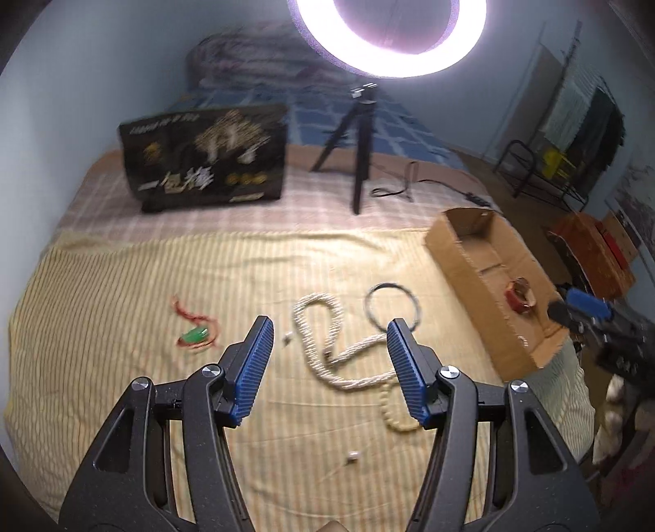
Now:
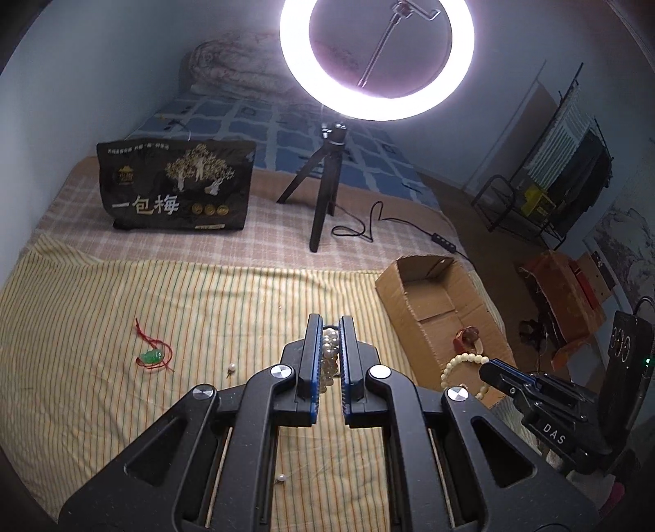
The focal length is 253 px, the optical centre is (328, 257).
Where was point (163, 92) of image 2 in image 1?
[172, 90]
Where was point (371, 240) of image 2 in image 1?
[410, 200]
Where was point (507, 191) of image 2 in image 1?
[527, 155]
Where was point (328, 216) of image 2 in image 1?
[364, 180]
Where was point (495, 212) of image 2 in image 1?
[517, 178]
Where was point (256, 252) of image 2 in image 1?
[299, 218]
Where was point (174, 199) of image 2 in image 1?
[207, 170]
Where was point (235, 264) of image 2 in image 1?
[278, 230]
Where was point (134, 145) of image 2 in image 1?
[159, 121]
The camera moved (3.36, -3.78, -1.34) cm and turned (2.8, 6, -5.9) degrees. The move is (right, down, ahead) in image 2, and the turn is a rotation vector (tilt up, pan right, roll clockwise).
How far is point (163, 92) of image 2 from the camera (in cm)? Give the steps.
Same point in image 1: (172, 90)
Lens distortion: too large to triangulate
Estimated depth: about 62.3 cm
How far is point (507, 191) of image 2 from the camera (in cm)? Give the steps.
Same point in image 1: (527, 155)
Lens distortion: too large to triangulate
Estimated depth: about 179.3 cm
